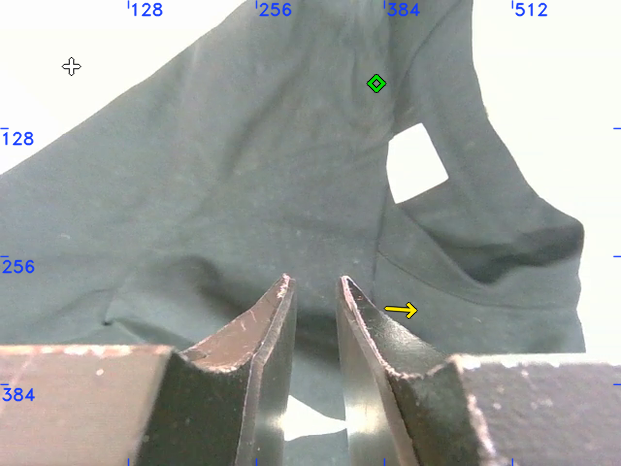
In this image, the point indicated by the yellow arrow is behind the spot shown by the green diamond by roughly 4 cm.
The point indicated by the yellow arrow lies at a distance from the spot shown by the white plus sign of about 23 cm.
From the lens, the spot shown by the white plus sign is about 20 cm away.
